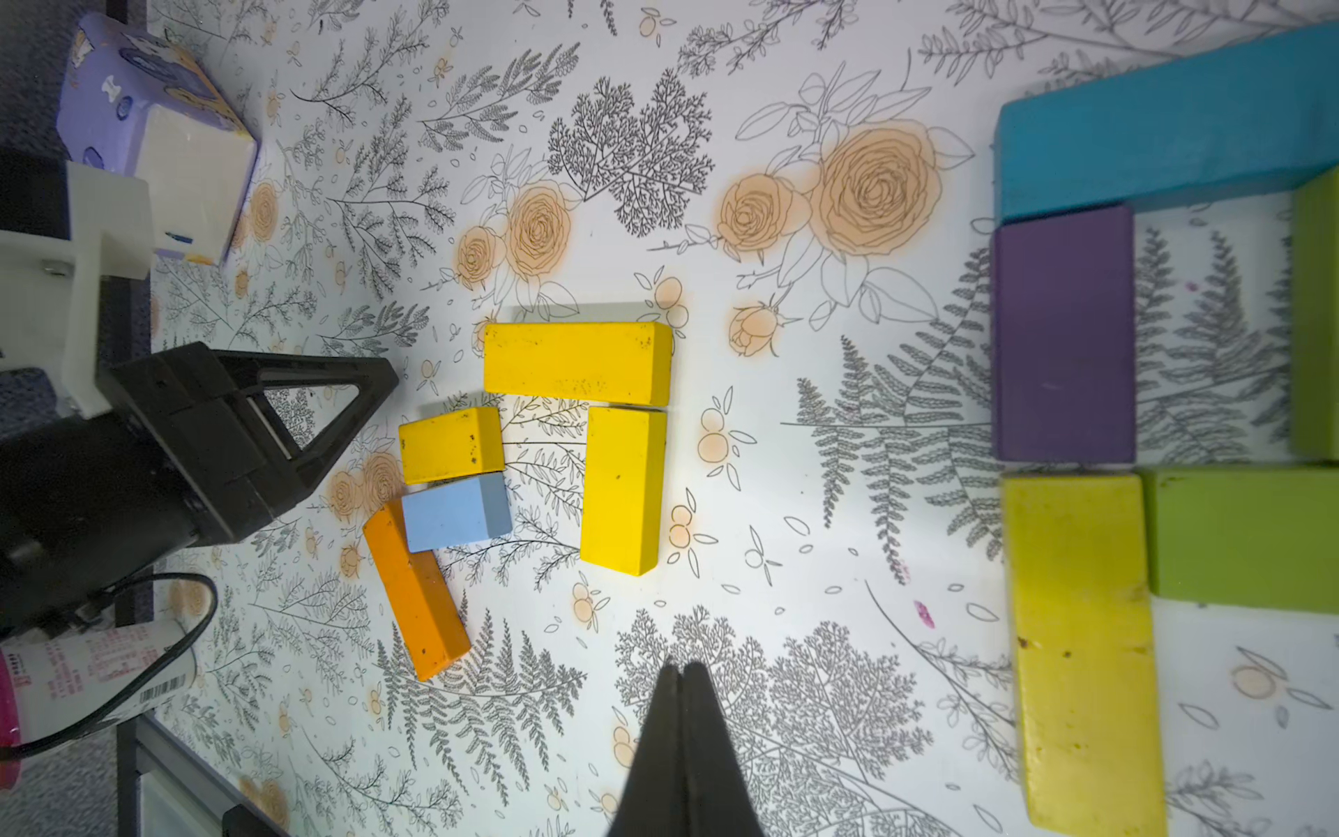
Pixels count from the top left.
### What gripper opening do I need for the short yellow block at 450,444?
1.2 inches

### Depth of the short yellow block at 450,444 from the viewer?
9.0 inches

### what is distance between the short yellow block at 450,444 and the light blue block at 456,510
1.2 inches

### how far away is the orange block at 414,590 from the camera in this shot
9.6 inches

